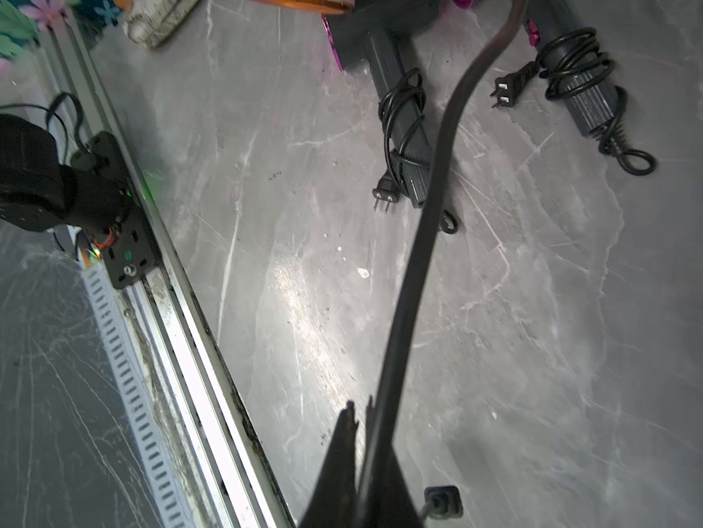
The camera sees the point at [616, 470] at a depth of 25.3 cm.
The camera sees the point at [561, 364] at a depth of 26.8 cm.
The camera sees the point at [138, 315] at a depth of 37.6 cm.
The camera sees the point at [661, 510] at a depth of 24.4 cm.
The camera sees the point at [191, 394] at a depth of 35.3 cm.
The camera sees the point at [521, 196] at a depth of 28.6 cm.
The point at [212, 54] has a depth from the camera of 38.8 cm.
Between the point at [561, 364] and the point at [521, 196], the distance is 14.9 cm.
